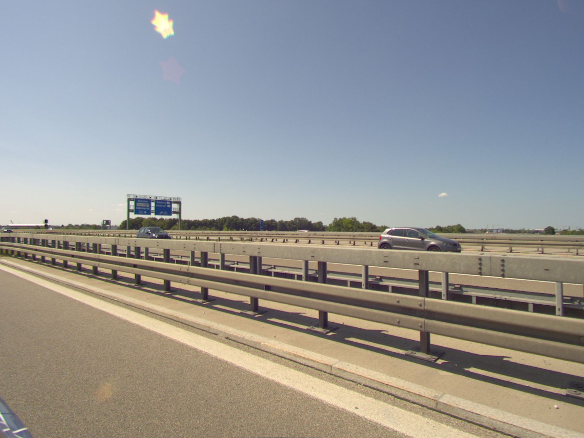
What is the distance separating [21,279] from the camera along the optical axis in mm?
10206

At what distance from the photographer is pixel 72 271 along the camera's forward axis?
11440 millimetres

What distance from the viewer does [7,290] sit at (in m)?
8.37

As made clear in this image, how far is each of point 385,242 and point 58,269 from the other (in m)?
14.4

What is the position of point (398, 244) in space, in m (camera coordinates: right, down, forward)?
(5.38, 1.25, 18.71)

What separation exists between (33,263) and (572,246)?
2326cm

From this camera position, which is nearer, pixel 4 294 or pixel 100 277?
pixel 4 294

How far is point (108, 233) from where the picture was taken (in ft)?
194

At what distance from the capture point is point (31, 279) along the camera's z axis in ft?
33.2

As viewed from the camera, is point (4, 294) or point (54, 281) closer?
point (4, 294)

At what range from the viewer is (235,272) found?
8.81 m

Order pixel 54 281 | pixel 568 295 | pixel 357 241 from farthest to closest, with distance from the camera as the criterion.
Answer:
pixel 357 241
pixel 54 281
pixel 568 295

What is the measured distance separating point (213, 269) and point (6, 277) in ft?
21.8

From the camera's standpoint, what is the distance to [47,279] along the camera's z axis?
984 cm

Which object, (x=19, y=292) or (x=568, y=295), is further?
(x=19, y=292)

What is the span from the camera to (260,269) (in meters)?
8.02

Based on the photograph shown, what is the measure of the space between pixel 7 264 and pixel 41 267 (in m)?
2.67

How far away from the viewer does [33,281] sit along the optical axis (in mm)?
9729

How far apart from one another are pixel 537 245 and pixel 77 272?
19795mm

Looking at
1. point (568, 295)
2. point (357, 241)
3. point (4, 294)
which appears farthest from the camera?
point (357, 241)

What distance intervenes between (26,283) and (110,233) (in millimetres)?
54228

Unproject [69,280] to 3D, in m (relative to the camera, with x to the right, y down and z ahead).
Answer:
(-5.84, 1.57, 9.35)

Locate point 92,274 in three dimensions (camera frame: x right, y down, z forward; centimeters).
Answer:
(-555, 151, 996)
